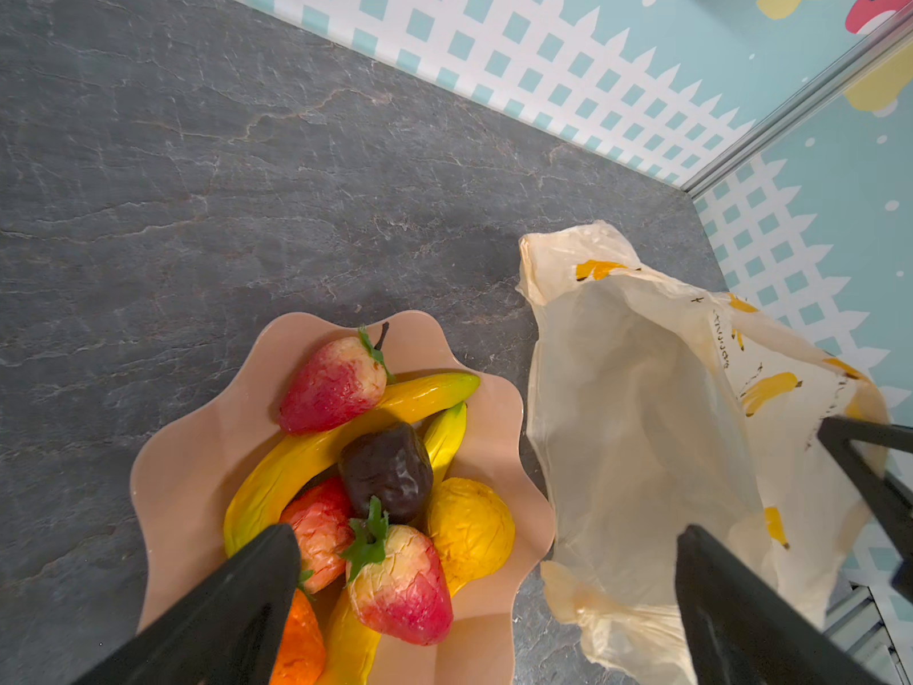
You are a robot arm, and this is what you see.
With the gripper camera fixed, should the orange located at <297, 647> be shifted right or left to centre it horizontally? right
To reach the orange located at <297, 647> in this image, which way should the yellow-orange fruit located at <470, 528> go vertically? down
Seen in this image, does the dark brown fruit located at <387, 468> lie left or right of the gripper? left
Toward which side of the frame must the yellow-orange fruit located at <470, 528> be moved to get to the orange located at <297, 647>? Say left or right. left
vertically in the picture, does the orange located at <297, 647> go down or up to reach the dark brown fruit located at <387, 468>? up
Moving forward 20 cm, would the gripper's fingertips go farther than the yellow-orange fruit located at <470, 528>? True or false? true
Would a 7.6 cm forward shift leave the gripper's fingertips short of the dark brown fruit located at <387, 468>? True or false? true
